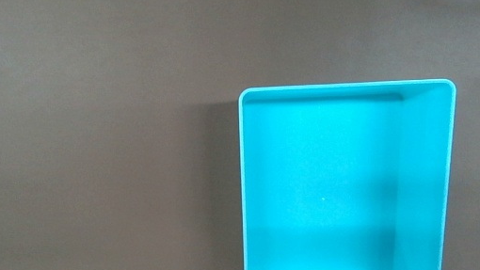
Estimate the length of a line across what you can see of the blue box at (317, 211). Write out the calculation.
Actual size ~ 25.6 cm
Edges: (242, 214), (446, 208)
Apparent size = sqrt((446 - 242)**2 + (214 - 208)**2) = 204 px
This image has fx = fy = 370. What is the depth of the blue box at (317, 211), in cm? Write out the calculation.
Distance = focal length * actual size / apparent size = 370 * 25.6 / 204 = 46.4 cm
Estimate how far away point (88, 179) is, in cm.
53.4
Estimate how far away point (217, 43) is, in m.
0.492
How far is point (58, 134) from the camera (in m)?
0.522
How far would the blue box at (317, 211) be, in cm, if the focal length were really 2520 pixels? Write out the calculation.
Distance = focal length * actual size / apparent size = 2520 * 25.6 / 204 = 316.2 cm
